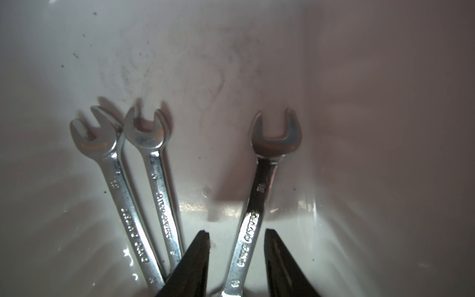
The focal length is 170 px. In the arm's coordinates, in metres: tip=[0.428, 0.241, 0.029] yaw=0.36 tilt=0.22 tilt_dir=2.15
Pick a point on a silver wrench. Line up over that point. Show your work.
Silver wrench: at (149, 142)
Spot straight below the gripper: (236, 223)
Error right in the image: about -0.050 m
Error up in the image: about 0.051 m
Image right, in the arm's axes = (cos(yaw), sin(yaw)) = (cos(0.36), sin(0.36)) = (0.936, 0.352)
Image up, in the arm's axes = (-sin(yaw), cos(yaw)) = (-0.352, 0.936)
Move = error right * image right + error up * image up = -0.050 * (0.936, 0.352) + 0.051 * (-0.352, 0.936) = (-0.065, 0.030) m
Goal = tip + move = (0.428, 0.241) + (-0.065, 0.030) = (0.363, 0.271) m
Length of the move = sqrt((-0.065)^2 + 0.030^2) = 0.072 m
Lined up before moving (within 0.02 m)? 0.072 >= 0.02, so no
